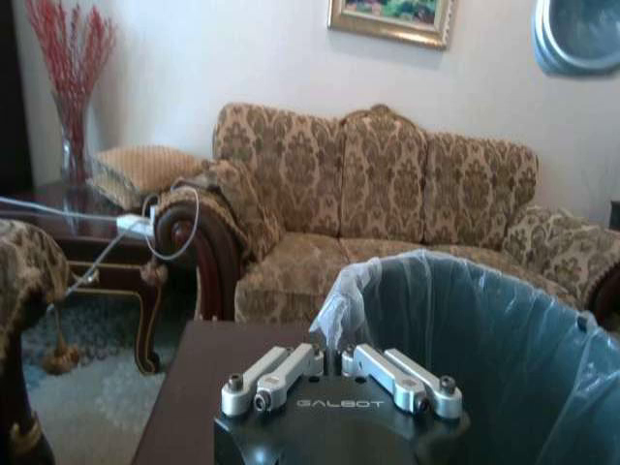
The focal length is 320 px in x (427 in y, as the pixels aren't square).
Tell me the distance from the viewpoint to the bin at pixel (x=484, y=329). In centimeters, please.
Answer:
26.3 cm.
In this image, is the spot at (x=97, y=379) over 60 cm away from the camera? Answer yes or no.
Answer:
Yes.
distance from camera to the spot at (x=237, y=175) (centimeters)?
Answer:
144.3 cm.
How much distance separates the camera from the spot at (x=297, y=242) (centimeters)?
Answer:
169.0 cm.
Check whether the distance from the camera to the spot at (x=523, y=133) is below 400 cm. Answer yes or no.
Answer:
Yes.
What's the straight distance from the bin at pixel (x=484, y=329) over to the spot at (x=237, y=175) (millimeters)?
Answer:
1305 mm.
